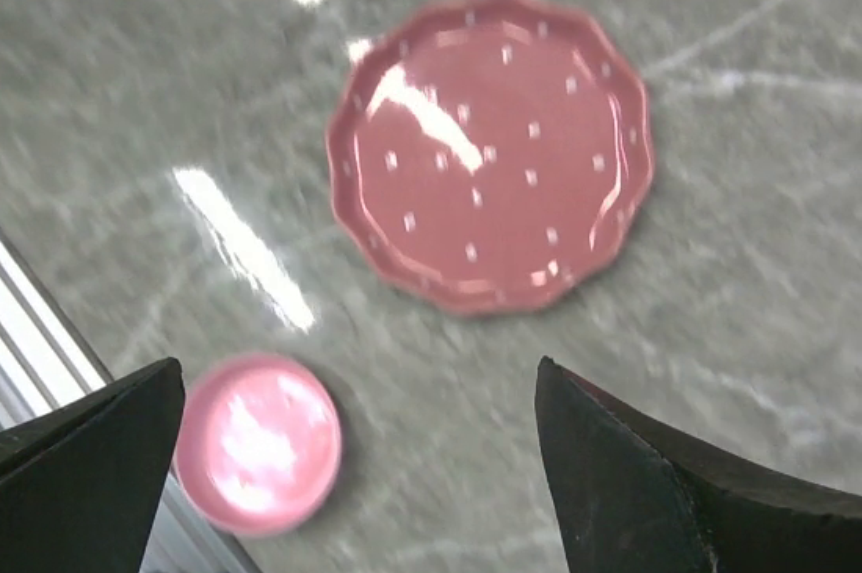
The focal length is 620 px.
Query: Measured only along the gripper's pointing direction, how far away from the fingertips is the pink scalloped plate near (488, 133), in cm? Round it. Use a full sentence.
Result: The gripper's remaining advance to be level with the pink scalloped plate near (488, 133) is 25 cm.
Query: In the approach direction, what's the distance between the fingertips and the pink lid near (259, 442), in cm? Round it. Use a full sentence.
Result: Along where the gripper points, the separation between its tips and the pink lid near (259, 442) is 11 cm.
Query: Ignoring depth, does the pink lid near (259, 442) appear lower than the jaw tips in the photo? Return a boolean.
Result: True.
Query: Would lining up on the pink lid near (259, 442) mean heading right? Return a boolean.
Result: false
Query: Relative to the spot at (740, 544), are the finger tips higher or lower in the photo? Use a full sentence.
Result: The finger tips are higher in the photo.
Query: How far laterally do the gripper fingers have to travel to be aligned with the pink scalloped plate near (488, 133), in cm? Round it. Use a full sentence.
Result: The side-to-side move that centers the gripper on the pink scalloped plate near (488, 133) is 7 cm right.
